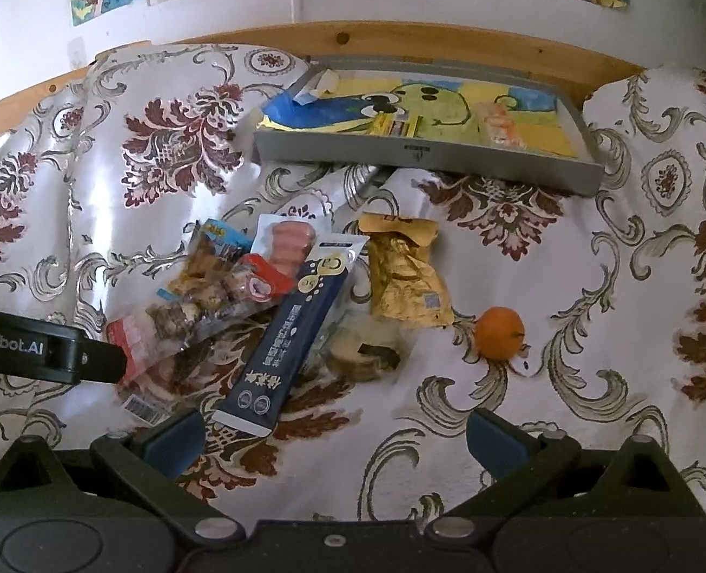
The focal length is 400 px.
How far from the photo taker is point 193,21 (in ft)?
1.93

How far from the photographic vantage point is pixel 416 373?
9.92 inches

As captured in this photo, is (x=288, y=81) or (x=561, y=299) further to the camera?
(x=288, y=81)

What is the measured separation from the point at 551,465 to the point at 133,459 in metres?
0.09

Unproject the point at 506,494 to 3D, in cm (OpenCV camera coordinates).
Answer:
(2.9, 3.8, 6.4)

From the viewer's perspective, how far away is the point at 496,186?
1.141ft

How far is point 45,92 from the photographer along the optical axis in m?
0.46

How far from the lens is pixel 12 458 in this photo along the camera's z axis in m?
0.06

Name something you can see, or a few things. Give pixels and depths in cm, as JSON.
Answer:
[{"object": "gold packet", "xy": [404, 272], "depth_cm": 31.0}, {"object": "long navy stick pack", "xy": [296, 328], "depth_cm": 26.8}, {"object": "wooden rail", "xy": [385, 39], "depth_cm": 50.6}, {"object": "small orange", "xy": [499, 332], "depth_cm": 25.4}, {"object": "grey tray", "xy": [417, 155], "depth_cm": 36.1}, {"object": "white wall", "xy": [223, 1], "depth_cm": 55.7}]

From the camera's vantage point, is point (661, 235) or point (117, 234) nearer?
point (661, 235)

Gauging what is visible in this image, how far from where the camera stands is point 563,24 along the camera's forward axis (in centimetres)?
46.5

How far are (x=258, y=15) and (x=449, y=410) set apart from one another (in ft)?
2.21

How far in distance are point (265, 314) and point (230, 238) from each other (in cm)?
9.2

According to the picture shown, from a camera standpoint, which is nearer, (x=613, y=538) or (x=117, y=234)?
(x=613, y=538)

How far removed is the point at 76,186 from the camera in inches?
12.59

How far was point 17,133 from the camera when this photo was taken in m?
0.35

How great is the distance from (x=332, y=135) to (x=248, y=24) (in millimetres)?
413

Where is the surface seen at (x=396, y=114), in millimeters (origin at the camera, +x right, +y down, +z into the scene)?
(55, -214, 467)
